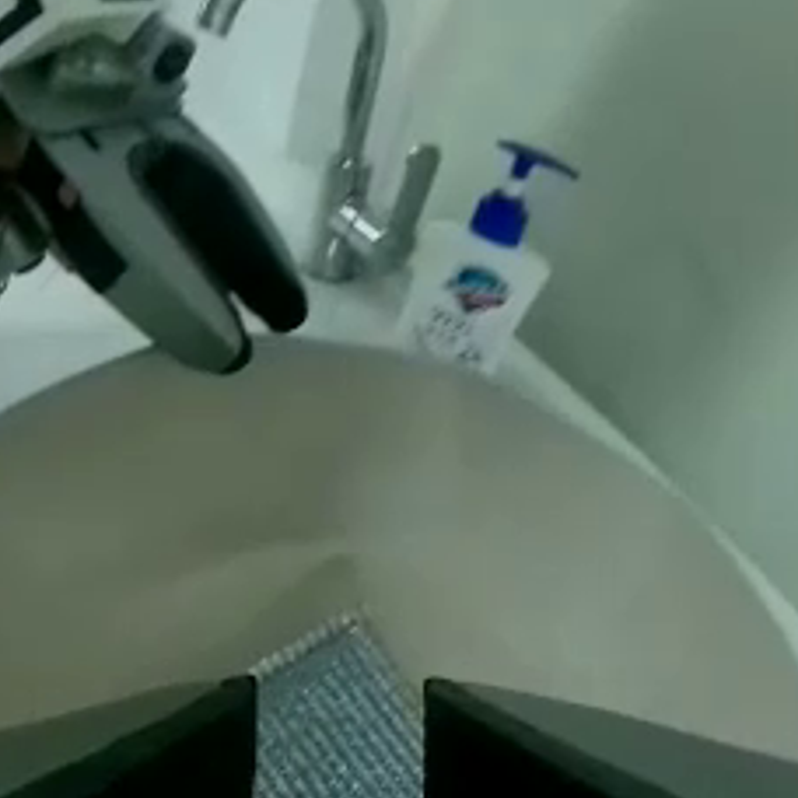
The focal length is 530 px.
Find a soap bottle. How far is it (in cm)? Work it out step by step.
Position in the image: (474, 281)
Edge pixels: (424, 234), (548, 271)
Span in the image = sqrt((548 - 424)**2 + (271 - 234)**2) = 129 px
Actual span ~ 7.6 cm
Depth = focal length * actual span / span in the image = 530 * 7.6 / 129 = 31.2 cm
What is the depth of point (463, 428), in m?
0.24
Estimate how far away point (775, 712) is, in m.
0.15
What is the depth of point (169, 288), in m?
0.17
